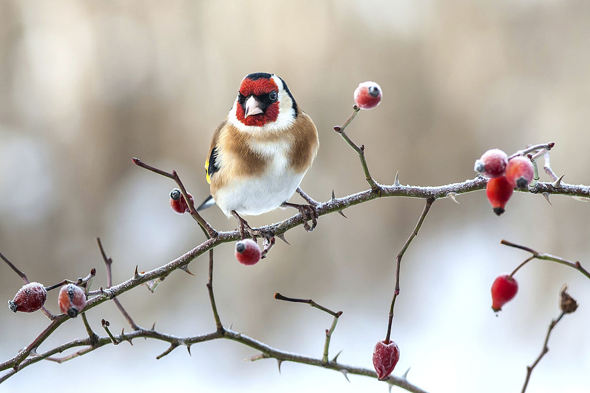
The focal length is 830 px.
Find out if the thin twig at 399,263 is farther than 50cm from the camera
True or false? false
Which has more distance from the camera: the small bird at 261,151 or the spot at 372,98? the small bird at 261,151
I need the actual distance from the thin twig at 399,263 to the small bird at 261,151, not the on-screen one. approx. 11.7cm
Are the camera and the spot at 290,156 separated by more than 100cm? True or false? false
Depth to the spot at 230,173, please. approx. 45.3cm
